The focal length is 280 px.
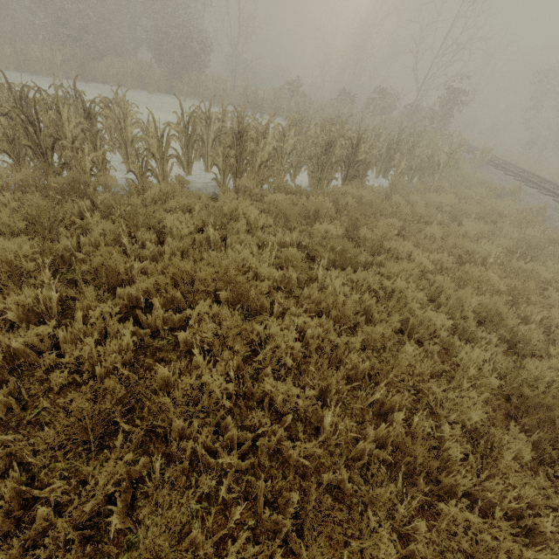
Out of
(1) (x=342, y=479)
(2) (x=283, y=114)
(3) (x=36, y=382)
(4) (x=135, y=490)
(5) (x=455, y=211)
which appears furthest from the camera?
(2) (x=283, y=114)

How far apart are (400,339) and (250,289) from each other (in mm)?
2394

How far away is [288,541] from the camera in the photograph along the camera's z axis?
2.18 metres

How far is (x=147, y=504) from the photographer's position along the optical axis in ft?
7.28

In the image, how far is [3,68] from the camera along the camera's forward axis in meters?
17.2

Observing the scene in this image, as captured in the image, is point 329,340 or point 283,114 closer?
point 329,340

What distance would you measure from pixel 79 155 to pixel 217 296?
4.00 metres

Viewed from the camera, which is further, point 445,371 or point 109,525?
point 445,371

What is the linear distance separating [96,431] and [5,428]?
2.57 ft

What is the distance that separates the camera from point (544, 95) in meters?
25.7

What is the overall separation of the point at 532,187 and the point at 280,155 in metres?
12.2

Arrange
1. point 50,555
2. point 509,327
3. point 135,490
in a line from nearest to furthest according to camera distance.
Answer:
point 50,555, point 135,490, point 509,327

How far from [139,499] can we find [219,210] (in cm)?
435

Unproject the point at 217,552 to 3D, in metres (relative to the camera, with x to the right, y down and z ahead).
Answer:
(-0.46, 2.03, 2.07)

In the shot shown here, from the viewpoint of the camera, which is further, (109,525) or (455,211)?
(455,211)

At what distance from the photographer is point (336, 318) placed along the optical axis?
4008 millimetres

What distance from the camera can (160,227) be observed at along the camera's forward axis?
5148 mm

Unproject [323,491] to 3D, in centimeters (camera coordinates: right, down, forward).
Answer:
(39, 190, 250)

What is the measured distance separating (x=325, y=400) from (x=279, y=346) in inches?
31.0

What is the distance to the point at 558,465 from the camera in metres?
3.01

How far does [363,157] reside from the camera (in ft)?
31.1

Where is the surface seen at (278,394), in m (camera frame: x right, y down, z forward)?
(-0.01, 1.12, 2.73)

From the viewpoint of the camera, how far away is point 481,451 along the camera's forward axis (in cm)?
302
